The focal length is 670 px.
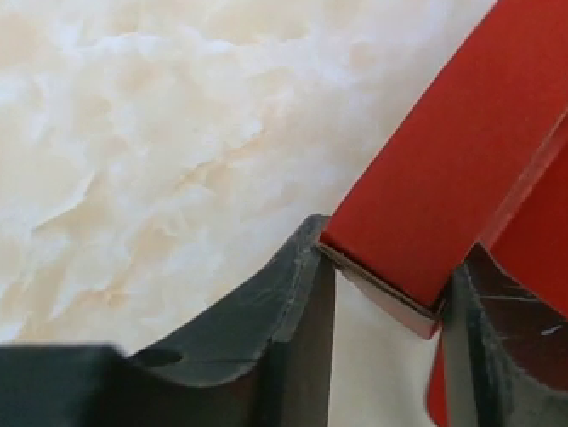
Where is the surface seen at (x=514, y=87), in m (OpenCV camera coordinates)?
(0.042, -0.023, 0.115)

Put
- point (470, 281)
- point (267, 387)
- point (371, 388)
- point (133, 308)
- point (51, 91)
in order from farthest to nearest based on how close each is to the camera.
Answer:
point (51, 91)
point (133, 308)
point (371, 388)
point (470, 281)
point (267, 387)

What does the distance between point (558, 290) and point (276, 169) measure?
90 mm

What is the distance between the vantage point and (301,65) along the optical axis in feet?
0.694

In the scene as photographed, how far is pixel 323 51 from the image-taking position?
0.211m

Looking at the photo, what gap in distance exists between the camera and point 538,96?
114 mm

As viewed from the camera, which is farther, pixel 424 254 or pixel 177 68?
pixel 177 68

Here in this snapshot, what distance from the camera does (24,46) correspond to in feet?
0.776

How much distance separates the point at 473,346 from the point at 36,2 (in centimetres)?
21.1

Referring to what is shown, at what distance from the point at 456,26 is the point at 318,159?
61 millimetres

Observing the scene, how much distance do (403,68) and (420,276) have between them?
0.349 feet

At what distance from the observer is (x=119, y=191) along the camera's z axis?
21.6cm

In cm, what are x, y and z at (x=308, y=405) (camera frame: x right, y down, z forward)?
(0.4, 2.6, 9.5)

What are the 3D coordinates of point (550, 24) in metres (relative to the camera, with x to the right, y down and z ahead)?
(0.049, -0.035, 0.116)

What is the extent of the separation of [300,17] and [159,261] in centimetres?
8.9

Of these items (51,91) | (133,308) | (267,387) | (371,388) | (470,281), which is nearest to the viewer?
(267,387)

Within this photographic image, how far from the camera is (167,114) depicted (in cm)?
21.8

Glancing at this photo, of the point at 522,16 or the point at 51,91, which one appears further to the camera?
the point at 51,91

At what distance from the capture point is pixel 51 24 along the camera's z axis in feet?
0.775

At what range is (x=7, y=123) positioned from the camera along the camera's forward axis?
0.231 m

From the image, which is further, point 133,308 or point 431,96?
point 133,308

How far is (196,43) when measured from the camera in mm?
222

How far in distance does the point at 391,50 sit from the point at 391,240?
0.107 m
